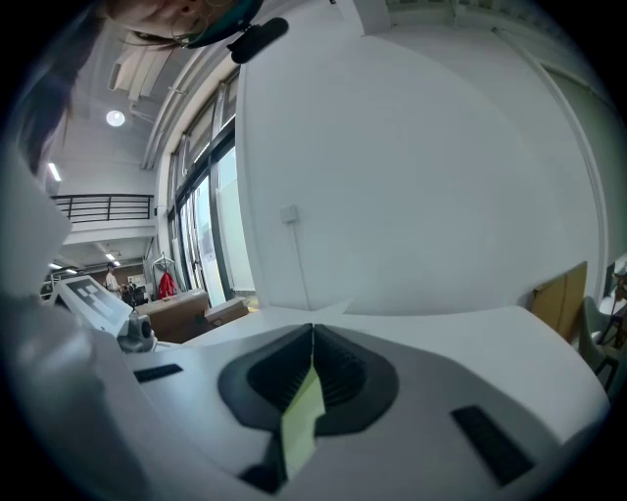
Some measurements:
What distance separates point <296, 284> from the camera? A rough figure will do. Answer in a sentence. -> The estimated depth of point <296, 284> from the camera is 76 cm.
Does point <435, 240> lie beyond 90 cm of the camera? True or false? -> false
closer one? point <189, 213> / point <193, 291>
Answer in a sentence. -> Looking at point <189, 213> and point <193, 291>, the camera sits closer to point <193, 291>.
